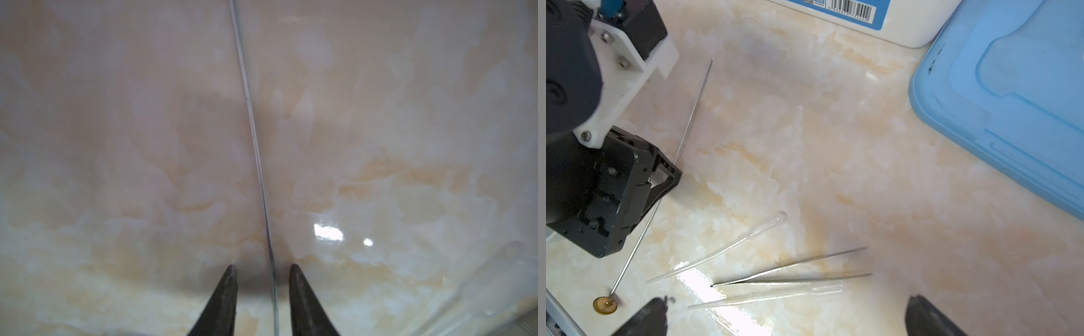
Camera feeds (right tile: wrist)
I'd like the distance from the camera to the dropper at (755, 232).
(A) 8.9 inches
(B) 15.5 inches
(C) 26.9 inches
(A) 8.9 inches
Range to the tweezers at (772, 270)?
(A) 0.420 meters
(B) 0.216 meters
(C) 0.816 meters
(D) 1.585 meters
(B) 0.216 meters
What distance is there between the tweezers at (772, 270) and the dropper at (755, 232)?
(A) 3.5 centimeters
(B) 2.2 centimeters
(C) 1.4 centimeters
(A) 3.5 centimeters
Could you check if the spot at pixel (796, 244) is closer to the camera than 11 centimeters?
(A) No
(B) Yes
(A) No
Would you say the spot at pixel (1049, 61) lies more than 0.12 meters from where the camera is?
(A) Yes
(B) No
(A) Yes
